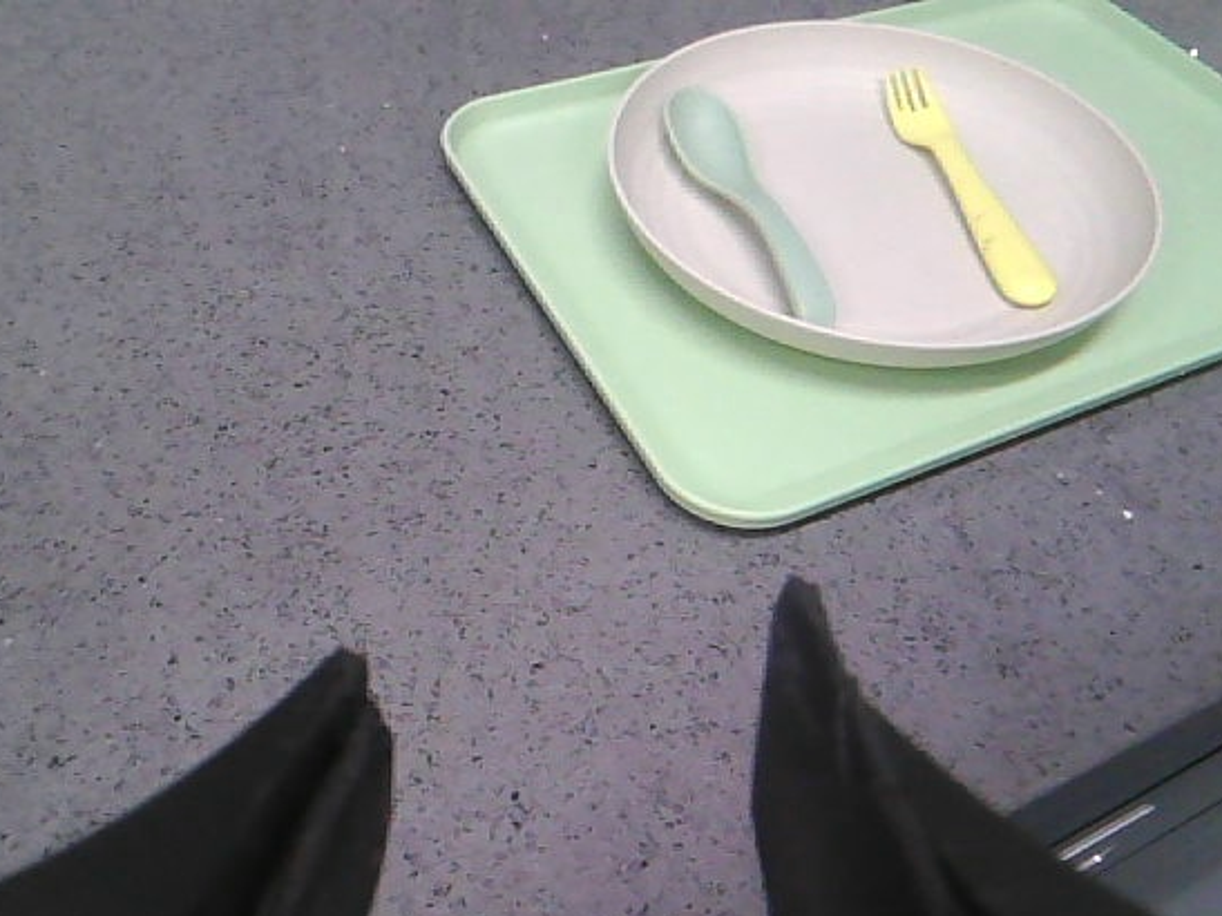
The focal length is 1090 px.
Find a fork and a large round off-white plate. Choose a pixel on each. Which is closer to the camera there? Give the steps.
Fork: pixel (1026, 280), depth ≈ 43.3 cm
Large round off-white plate: pixel (803, 83), depth ≈ 52.1 cm
Compare the depths: 43.3 < 52.1
Closer to the camera: fork
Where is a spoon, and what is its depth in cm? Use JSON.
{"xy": [704, 132], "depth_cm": 47.5}
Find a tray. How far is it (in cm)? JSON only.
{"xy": [758, 434], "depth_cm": 38.9}
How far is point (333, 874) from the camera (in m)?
0.097
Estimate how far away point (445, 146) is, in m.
0.473
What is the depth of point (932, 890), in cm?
7.8
